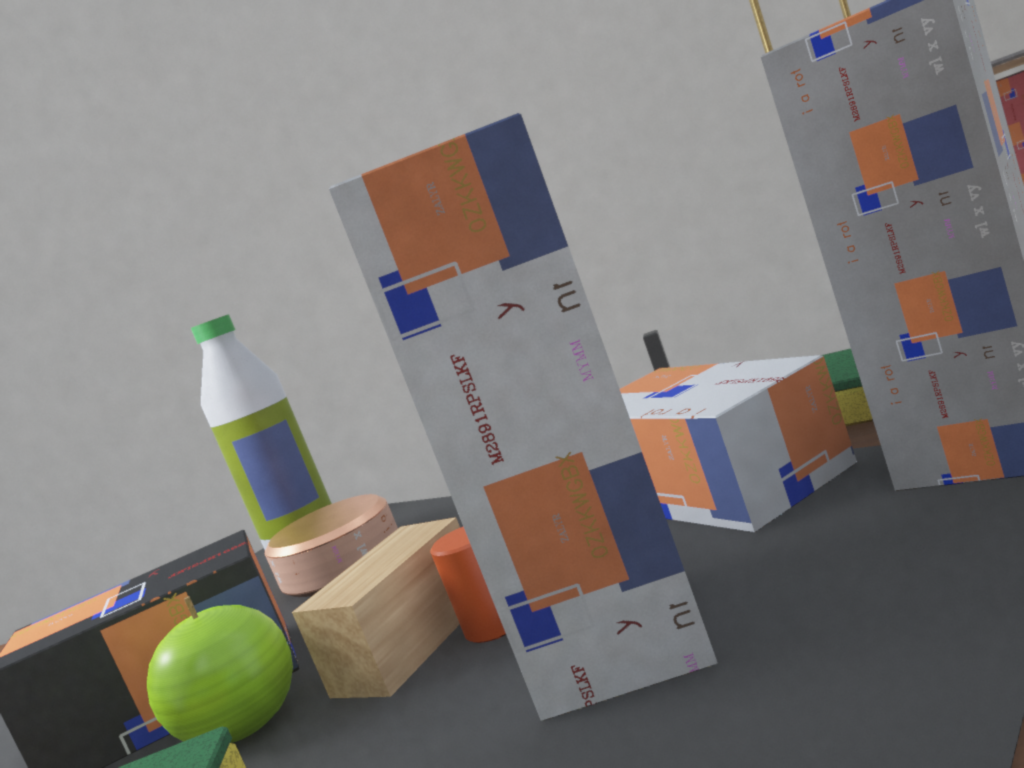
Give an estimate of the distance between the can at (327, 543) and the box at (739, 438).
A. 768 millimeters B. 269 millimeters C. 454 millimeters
B. 269 millimeters
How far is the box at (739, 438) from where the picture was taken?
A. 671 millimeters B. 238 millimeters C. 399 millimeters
C. 399 millimeters
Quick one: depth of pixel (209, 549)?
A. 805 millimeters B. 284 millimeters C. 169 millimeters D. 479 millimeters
D. 479 millimeters
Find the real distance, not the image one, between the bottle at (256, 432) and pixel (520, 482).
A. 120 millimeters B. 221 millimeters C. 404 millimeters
C. 404 millimeters
